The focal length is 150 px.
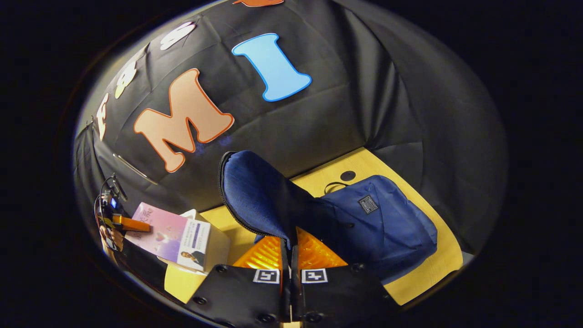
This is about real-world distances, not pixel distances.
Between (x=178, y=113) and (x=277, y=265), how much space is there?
20.88 inches

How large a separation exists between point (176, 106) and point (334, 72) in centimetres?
52.5

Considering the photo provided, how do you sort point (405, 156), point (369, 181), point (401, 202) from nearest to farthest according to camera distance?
point (401, 202) < point (369, 181) < point (405, 156)

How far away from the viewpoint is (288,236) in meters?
0.105

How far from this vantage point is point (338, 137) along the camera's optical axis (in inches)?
19.09

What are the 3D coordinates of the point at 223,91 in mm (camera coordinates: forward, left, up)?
(340, 203, 258)

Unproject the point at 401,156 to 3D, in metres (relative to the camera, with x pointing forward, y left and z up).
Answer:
(0.502, -0.481, 0.059)

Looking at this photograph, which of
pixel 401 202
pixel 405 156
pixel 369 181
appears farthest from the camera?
pixel 405 156

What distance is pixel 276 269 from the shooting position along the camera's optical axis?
6.6 centimetres

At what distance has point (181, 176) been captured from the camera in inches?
18.71

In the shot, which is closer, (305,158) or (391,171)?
(391,171)

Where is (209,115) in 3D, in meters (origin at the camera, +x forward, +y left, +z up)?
(0.372, 0.254, 0.183)

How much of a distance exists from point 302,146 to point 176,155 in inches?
18.78

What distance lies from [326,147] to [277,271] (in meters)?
0.482

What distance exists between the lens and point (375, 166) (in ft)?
1.466

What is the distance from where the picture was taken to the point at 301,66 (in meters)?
0.325

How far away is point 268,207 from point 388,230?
0.279 metres

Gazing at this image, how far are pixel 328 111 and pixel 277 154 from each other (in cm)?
23.2

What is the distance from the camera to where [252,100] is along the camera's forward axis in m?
0.372

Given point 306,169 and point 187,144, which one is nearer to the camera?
point 187,144

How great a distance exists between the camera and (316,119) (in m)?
0.431

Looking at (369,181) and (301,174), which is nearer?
(369,181)

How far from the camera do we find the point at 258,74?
1.068ft
